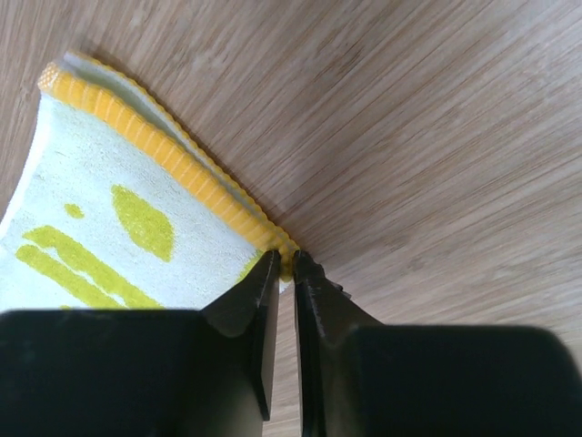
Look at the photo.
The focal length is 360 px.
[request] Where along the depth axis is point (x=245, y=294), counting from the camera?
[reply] about 3.7 inches
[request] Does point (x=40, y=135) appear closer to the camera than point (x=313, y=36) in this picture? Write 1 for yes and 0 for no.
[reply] 0
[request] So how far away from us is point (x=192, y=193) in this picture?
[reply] about 5.6 inches
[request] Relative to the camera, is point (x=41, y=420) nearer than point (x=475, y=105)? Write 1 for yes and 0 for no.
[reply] 1
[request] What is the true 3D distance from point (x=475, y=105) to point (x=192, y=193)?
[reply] about 4.1 inches
